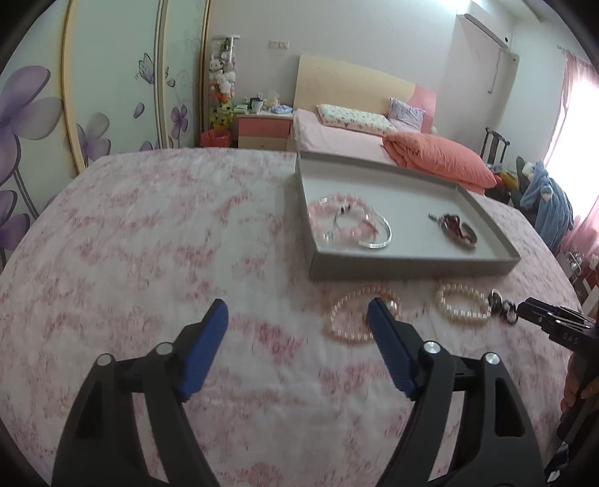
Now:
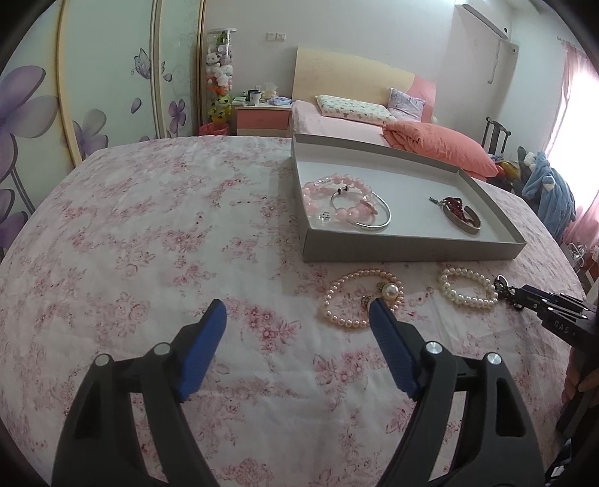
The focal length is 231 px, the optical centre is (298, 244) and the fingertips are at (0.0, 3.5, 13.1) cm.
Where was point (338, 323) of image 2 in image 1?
[342, 338]
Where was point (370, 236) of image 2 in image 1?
[371, 255]
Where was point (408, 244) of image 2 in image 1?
[407, 264]
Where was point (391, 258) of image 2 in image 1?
[390, 276]
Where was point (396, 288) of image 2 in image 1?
[395, 305]
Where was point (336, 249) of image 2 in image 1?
[340, 269]
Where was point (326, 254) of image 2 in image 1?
[330, 273]
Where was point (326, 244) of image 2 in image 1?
[330, 264]
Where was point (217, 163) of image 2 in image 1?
[223, 178]
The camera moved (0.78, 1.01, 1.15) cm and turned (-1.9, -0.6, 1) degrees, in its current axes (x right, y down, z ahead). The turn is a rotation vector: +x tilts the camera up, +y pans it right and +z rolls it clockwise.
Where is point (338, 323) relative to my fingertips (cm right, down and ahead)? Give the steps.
Same point in image 1: (342, 338)
Lens distortion: small
Corrected for the turn = (342, 338) rotated by (1.9, 0.6, -1) degrees = (345, 329)
Disparity in x = 345 - 338 = 7 px, too small to triangulate
Estimated depth ≈ 15.3 cm
Right of the camera ≈ 2.8 cm
Down from the camera ≈ 5.6 cm
From the fingertips = (right, down, depth) - fingertips = (2.8, 5.6, 15.3) - (0.0, 3.5, 13.1) = (2.8, 2.1, 2.2) cm
Between the fingers? no
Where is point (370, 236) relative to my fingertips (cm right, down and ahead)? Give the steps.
Same point in image 1: (371, 255)
Lens distortion: too large to triangulate
Estimated depth ≈ 17.1 cm
Right of the camera ≈ 5.5 cm
Down from the camera ≈ -0.6 cm
From the fingertips = (right, down, depth) - fingertips = (5.5, -0.6, 17.1) - (0.0, 3.5, 13.1) = (5.5, -4.1, 4.0) cm
Between the fingers? no
